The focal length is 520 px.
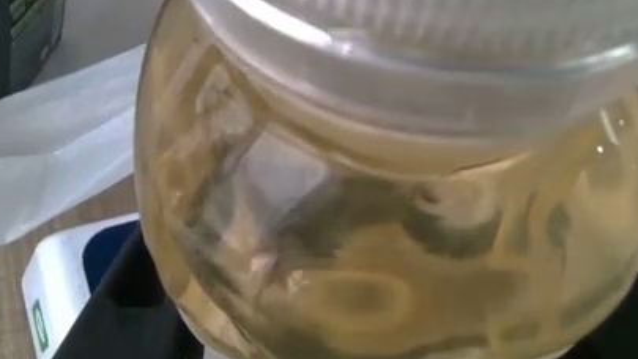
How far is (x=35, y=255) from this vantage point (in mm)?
174

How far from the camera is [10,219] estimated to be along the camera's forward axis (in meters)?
0.165

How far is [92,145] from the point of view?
0.600 ft

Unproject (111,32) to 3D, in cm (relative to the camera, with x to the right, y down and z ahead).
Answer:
(-11.2, -8.0, 27.3)

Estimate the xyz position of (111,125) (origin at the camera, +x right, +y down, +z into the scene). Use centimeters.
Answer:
(-7.8, -2.0, 18.9)

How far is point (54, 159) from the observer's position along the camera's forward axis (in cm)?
18.1

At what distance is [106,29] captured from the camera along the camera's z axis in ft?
0.892

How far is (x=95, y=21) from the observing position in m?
0.270

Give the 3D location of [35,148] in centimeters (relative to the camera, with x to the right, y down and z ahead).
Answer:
(-10.5, -1.1, 18.7)

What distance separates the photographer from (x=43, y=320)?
175 millimetres

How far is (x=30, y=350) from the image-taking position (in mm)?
194

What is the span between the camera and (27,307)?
19.0cm
